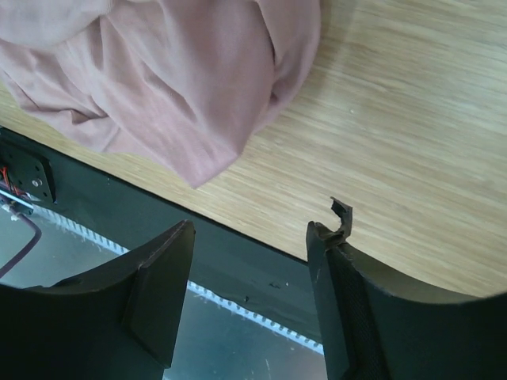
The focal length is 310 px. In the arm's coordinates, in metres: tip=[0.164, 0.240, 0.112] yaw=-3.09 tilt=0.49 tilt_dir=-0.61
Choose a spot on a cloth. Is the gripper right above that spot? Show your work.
Cloth: pixel (169, 82)
Where the gripper would land: (303, 147)
Gap right in the picture: about -0.052 m
Gap up in the picture: about 0.057 m
Picture right, in the arm's axes = (cos(yaw), sin(yaw)) = (cos(-3.09), sin(-3.09)) = (-0.999, -0.052)
Picture up, in the arm's axes = (-sin(yaw), cos(yaw)) = (0.052, -0.999)
Move = gap right * picture right + gap up * picture up = -0.052 * (-0.999, -0.052) + 0.057 * (0.052, -0.999) = (0.055, -0.054) m
New position = tip + move = (0.164, 0.240) + (0.055, -0.054) = (0.219, 0.186) m
Length of the move = sqrt(0.055^2 + (-0.054)^2) = 0.077 m
Lined up (within 0.02 m)? 0.077 >= 0.02, so no
